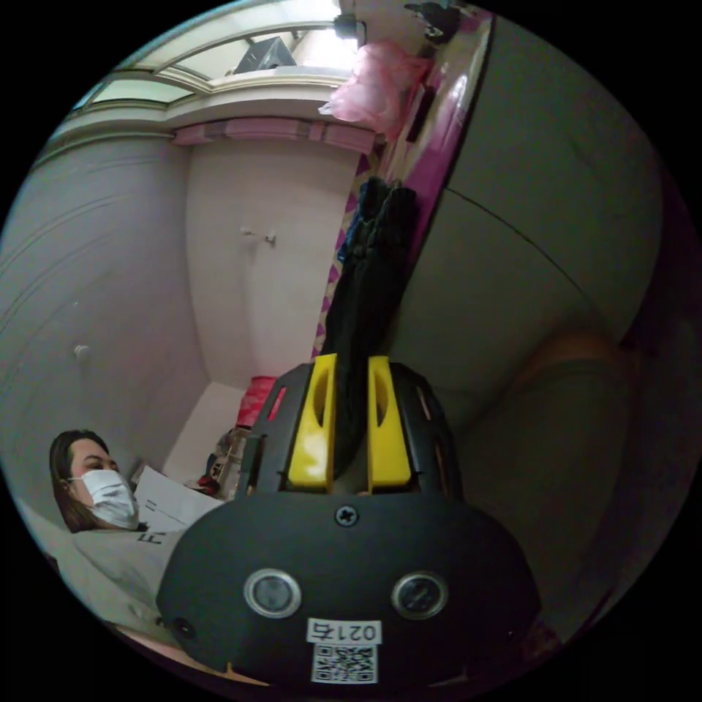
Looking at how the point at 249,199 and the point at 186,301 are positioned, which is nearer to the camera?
the point at 249,199

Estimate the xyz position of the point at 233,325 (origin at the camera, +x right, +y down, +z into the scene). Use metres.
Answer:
(-1.875, -0.459, 3.107)

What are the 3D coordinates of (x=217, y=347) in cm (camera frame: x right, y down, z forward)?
(-240.9, -9.5, 341.2)

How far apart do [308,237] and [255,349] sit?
6.881 ft

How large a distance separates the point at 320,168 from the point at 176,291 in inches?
105.49

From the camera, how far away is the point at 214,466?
269.8 centimetres

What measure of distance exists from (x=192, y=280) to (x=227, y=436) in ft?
8.833

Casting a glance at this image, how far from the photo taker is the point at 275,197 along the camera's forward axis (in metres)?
1.935

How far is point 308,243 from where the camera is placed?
2.321 meters

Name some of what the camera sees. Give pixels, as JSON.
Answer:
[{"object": "pink bag", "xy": [380, 80]}, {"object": "mask", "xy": [99, 486]}, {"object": "jeans", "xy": [369, 278]}]

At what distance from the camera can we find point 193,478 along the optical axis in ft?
8.464

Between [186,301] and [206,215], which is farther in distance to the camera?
[186,301]

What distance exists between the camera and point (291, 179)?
70.68 inches

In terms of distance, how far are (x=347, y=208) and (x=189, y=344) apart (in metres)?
3.402

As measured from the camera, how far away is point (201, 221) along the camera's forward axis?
205.2cm

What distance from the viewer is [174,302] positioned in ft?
8.145

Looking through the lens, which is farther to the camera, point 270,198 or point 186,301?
point 186,301

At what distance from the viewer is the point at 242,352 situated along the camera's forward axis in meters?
3.463
